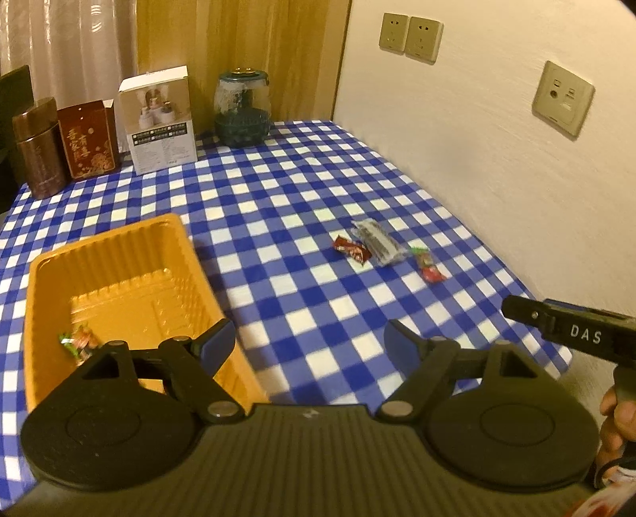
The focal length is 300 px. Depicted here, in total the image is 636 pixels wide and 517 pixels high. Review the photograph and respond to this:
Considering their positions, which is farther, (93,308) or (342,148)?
(342,148)

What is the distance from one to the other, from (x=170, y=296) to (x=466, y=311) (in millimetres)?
378

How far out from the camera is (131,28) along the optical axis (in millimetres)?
864

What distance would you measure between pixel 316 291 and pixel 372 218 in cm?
18.2

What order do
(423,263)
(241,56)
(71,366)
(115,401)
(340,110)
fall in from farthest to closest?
(340,110), (241,56), (423,263), (71,366), (115,401)

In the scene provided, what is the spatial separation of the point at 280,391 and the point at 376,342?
117 mm

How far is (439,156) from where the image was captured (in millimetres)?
504

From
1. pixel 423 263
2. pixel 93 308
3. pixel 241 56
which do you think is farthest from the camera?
pixel 241 56

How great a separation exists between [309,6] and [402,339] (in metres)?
0.740

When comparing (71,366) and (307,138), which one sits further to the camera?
(307,138)

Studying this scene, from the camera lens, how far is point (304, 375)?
276 mm

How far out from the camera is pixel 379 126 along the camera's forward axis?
633mm

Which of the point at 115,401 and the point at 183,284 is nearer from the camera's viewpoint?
the point at 115,401

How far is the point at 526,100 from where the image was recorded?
30.9 centimetres

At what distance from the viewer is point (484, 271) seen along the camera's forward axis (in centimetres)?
40.9

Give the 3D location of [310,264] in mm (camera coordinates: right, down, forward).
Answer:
(1, 16, 387)

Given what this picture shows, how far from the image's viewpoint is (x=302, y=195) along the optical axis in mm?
499

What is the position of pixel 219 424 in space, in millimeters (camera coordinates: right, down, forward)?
(-20, 38, 56)

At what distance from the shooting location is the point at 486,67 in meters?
0.347

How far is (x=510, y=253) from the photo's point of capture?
1.357 feet

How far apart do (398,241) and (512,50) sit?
1.208 feet

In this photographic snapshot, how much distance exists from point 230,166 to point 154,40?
0.340 meters

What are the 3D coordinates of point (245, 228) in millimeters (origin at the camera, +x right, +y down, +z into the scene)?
(-94, -34, 426)
